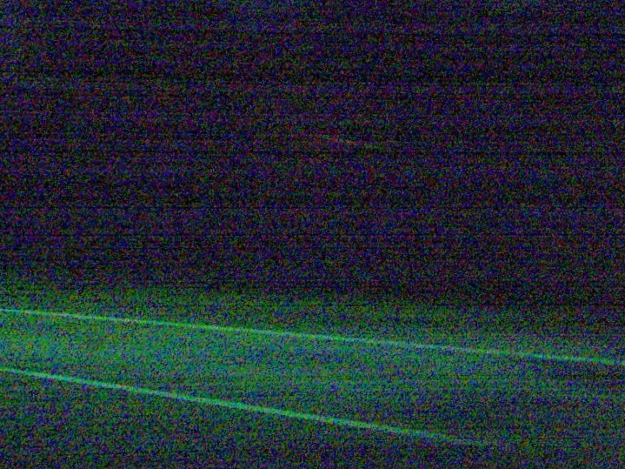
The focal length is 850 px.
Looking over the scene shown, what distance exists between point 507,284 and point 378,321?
229 cm

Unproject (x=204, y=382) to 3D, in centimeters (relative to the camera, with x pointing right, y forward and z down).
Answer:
(-102, 908, 142)

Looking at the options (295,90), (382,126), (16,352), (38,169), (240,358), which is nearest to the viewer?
(240,358)

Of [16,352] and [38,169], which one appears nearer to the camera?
[16,352]

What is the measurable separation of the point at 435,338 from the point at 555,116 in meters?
8.22

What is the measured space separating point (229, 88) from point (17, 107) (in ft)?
43.3

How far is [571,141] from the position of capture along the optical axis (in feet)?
61.0

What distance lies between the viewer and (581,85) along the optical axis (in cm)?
1857

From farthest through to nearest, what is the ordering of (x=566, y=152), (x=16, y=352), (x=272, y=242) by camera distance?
(x=272, y=242)
(x=566, y=152)
(x=16, y=352)

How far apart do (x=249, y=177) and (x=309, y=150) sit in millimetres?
2801

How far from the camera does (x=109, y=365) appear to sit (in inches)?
411

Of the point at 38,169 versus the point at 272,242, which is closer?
the point at 272,242

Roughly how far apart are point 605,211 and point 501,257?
263cm

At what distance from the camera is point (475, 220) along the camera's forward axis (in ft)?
63.5

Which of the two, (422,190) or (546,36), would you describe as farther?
(422,190)

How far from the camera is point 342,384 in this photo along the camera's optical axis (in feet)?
28.4

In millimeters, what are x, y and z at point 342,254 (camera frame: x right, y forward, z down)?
(654, 18445, 406)

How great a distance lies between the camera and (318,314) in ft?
51.9

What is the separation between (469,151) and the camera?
79.1 feet

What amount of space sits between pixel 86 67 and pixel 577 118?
26.6m

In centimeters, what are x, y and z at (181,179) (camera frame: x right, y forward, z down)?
(-432, 3136, -183)

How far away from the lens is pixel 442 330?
13.0 metres

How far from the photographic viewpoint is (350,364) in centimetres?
994
